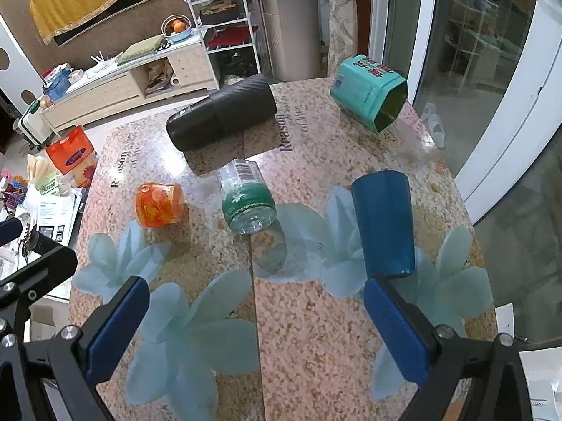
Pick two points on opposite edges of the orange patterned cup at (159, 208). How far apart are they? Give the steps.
Actual size: about 5.8 cm
Edges: (159, 183), (159, 226)
Size in the image = 226 - 183 = 43 px
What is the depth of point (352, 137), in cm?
38.6
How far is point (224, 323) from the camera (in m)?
0.285
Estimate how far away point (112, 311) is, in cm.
8.0
